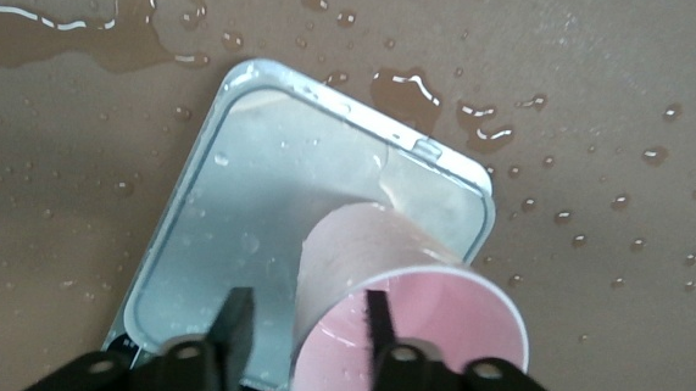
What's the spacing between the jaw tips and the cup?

37 millimeters.

